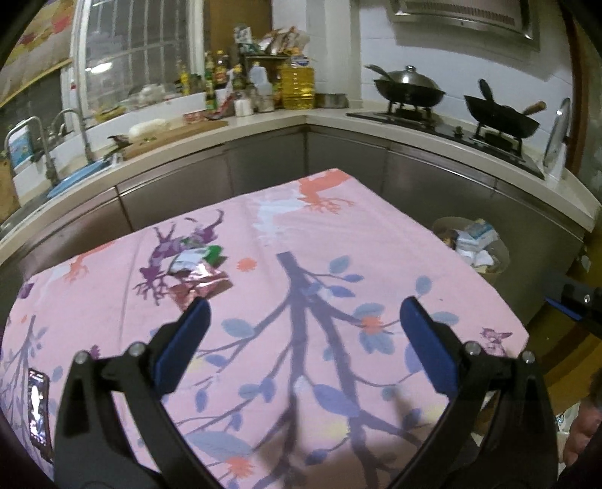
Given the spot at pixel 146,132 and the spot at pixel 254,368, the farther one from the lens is the spot at pixel 146,132.
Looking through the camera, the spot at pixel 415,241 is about 381mm away.
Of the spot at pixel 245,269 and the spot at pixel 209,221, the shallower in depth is the spot at pixel 245,269.
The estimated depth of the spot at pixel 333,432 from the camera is 173mm.
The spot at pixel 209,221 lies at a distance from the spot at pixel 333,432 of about 422mm.
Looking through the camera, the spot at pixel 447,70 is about 735mm away.
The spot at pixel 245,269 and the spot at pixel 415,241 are 291mm apart.
